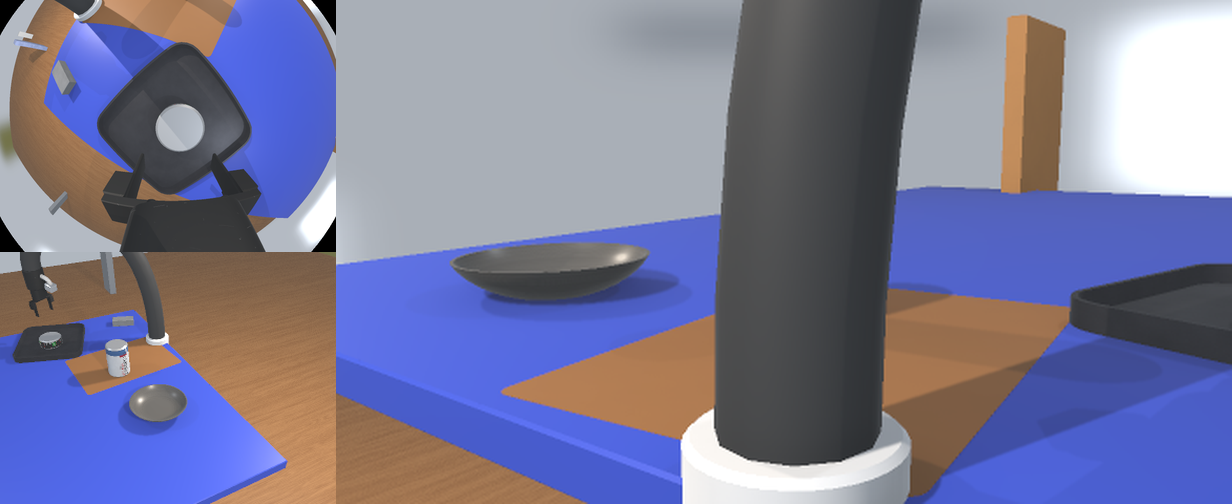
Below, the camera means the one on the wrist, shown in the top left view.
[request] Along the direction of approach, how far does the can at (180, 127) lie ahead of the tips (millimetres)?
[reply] approximately 94 millimetres
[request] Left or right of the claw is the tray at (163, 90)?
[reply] left
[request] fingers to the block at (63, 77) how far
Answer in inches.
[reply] approximately 12.3 inches
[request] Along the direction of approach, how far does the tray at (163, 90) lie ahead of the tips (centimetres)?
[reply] approximately 13.1 centimetres
